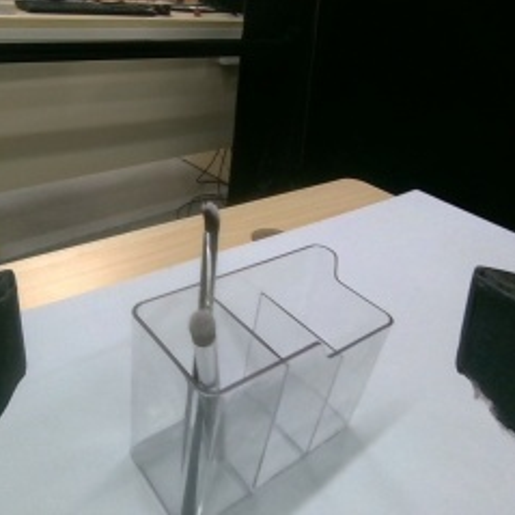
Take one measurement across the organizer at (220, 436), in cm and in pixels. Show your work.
Real size ≈ 14.6 cm
Edges: (132, 438), (359, 293)
Size in the image = sqrt((359 - 132)^2 + (438 - 293)^2) = 269 px
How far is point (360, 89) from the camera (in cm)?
125.8
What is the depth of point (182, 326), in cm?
23.0
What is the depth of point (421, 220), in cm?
54.7
